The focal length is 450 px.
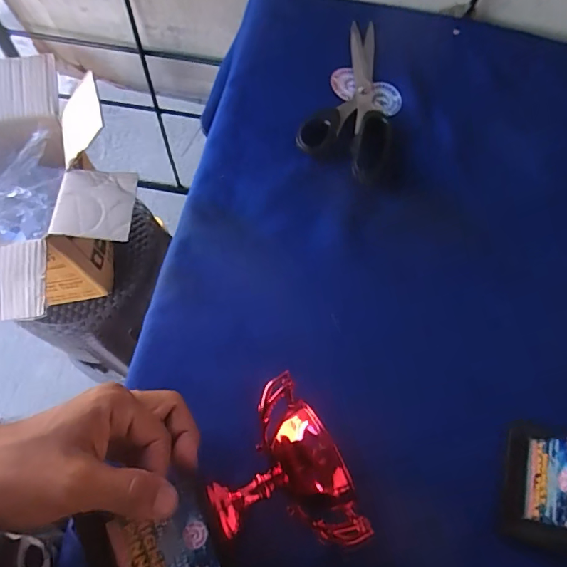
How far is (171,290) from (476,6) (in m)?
0.462

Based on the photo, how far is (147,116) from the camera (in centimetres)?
151.9

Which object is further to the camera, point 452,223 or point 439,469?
point 452,223

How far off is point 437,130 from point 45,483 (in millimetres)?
447

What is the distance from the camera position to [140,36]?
2.125 feet

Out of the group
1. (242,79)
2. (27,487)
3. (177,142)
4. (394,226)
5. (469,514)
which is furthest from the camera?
(177,142)

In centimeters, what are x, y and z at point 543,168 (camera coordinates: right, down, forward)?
(25.6, -11.3, 44.5)

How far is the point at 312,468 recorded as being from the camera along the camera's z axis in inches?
11.71

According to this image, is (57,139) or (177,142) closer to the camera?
(57,139)

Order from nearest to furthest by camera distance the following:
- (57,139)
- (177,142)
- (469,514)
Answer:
(469,514) → (57,139) → (177,142)

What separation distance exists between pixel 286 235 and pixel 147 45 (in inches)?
17.07

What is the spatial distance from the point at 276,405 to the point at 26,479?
159mm

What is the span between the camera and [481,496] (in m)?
0.352

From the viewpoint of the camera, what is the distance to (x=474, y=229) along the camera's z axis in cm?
41.6

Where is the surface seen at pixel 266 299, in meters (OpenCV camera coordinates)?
(-0.015, 0.014, 0.402)

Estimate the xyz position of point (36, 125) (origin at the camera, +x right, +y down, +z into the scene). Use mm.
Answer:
(-364, -232, 667)

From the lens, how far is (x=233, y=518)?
11.42 inches

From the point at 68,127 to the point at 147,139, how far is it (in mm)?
915

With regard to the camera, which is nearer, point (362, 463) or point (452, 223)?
point (362, 463)

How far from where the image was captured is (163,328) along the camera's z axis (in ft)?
1.266

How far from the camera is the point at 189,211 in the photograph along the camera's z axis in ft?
1.404

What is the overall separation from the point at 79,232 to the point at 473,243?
0.479 meters

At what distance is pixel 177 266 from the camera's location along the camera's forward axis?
15.94 inches
